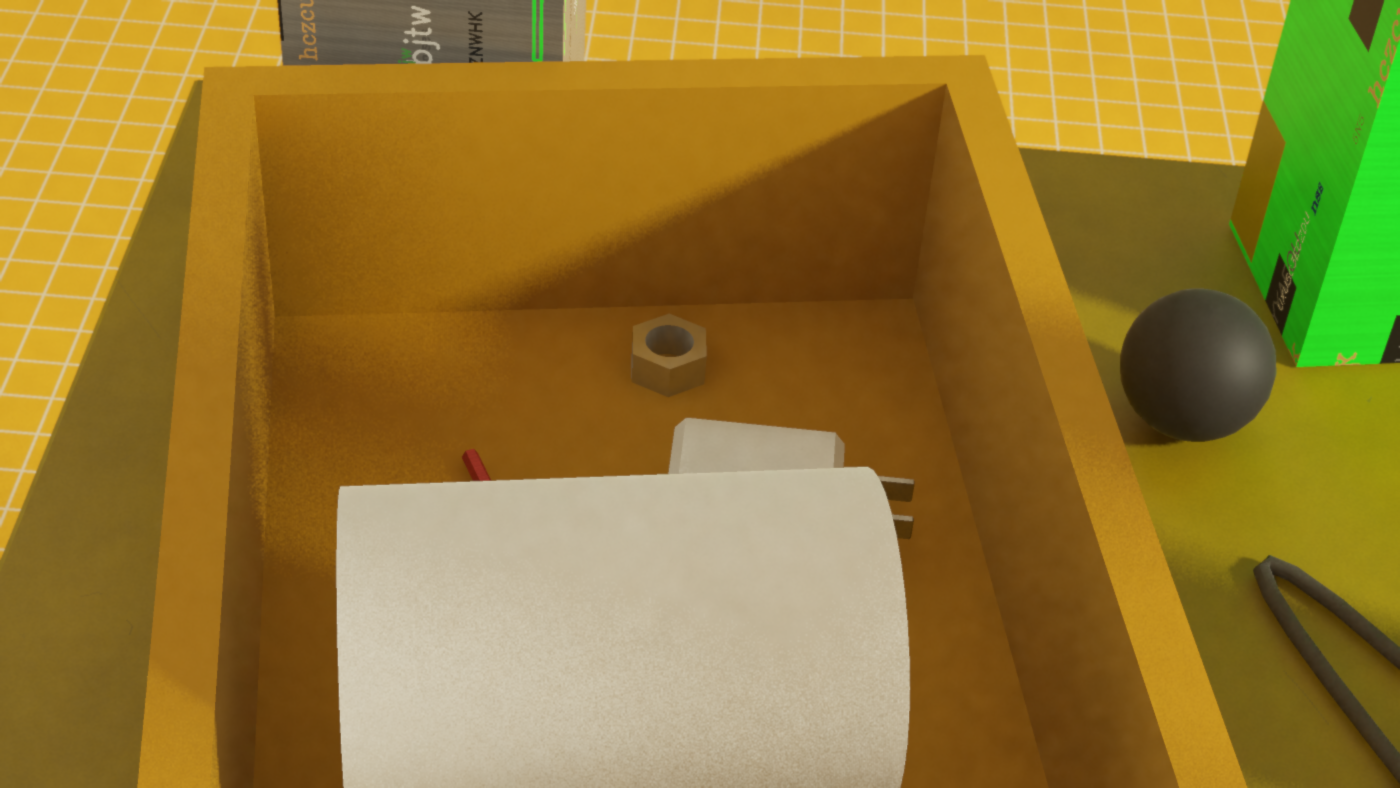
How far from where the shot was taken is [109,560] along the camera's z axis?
0.536 metres

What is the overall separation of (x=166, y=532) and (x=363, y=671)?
2.63 inches

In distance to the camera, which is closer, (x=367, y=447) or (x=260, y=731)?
(x=260, y=731)

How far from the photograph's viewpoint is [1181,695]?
1.395ft

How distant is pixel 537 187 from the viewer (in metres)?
0.581

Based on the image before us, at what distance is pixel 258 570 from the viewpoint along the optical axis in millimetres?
519

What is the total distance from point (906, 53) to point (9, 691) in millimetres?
1864

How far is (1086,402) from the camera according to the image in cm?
48.5

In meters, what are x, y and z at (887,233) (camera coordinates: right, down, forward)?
(0.051, -0.043, 0.604)

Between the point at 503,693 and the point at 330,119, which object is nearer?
the point at 503,693

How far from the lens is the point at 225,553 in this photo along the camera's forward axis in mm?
440

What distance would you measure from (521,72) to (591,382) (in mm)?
83

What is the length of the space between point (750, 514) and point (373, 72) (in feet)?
0.652

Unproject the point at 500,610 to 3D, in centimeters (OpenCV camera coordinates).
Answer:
(-3.6, 3.9, 40.3)

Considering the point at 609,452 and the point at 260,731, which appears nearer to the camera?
the point at 260,731

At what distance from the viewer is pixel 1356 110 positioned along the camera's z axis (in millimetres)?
567

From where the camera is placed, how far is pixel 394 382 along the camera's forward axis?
58.4 centimetres

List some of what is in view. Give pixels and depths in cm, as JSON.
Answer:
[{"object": "mug", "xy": [623, 632], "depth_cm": 40.4}]
